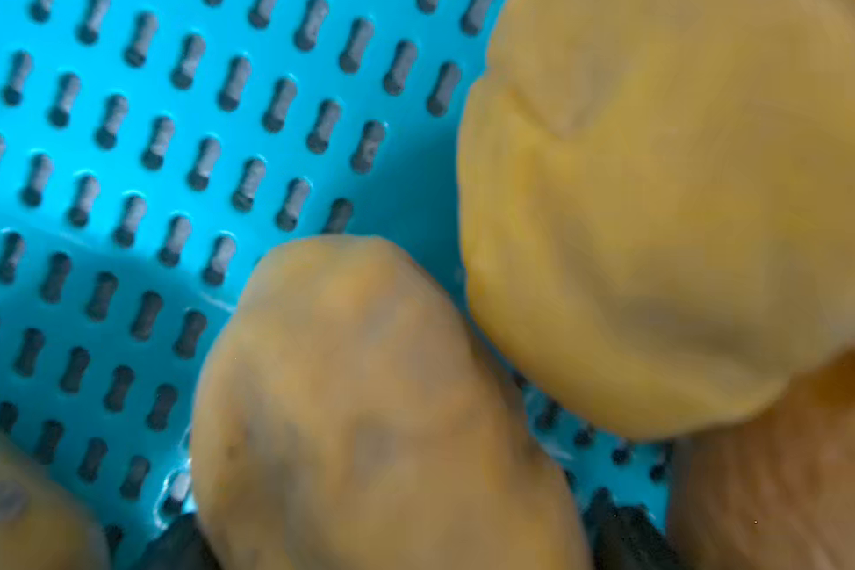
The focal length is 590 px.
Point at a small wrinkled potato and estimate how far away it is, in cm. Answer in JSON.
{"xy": [384, 408], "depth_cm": 6.7}
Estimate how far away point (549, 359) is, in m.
0.069
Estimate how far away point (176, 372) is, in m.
0.114
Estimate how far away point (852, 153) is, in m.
0.050
